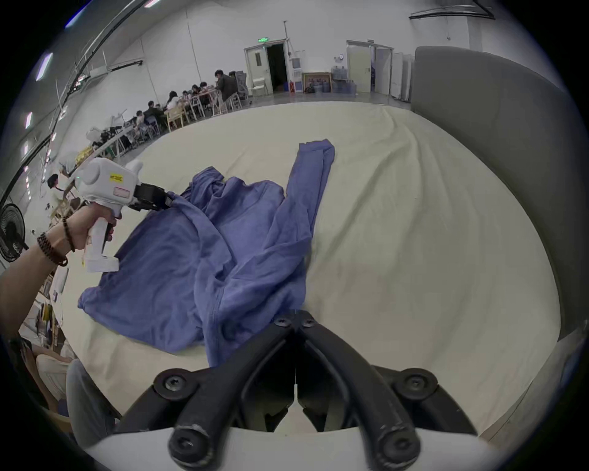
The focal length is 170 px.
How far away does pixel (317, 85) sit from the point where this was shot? 412.7 centimetres
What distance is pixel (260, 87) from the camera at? 437.9 centimetres
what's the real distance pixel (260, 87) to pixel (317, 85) 190.1 centimetres
